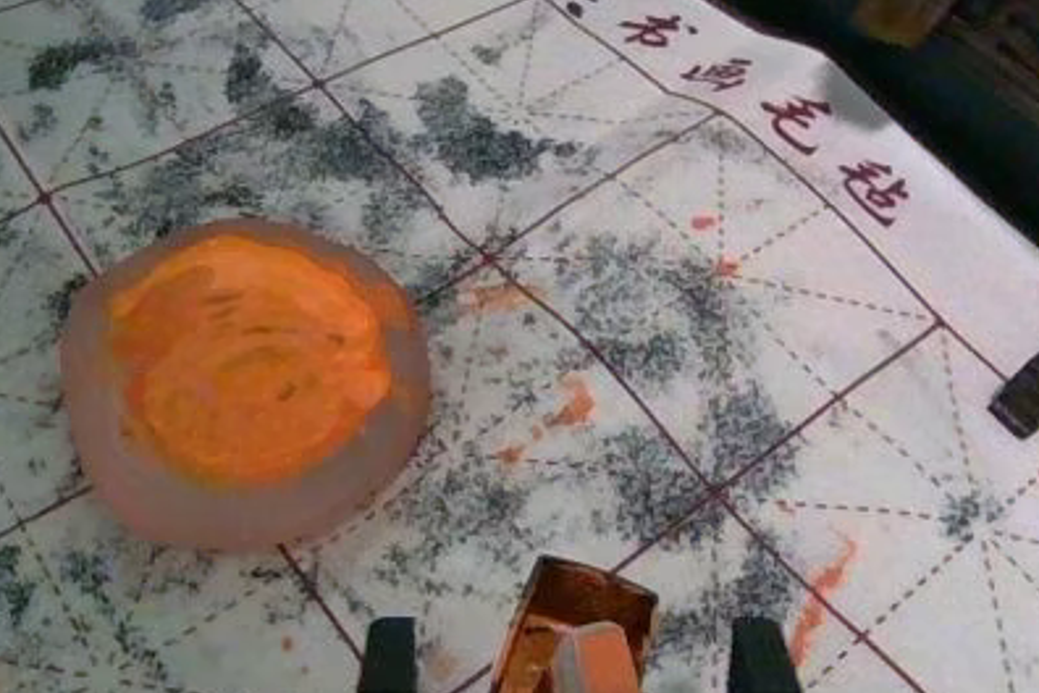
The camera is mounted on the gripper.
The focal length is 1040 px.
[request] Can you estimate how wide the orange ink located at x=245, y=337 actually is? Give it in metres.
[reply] 0.068 metres.
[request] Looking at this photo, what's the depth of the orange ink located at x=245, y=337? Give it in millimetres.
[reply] 277 millimetres.
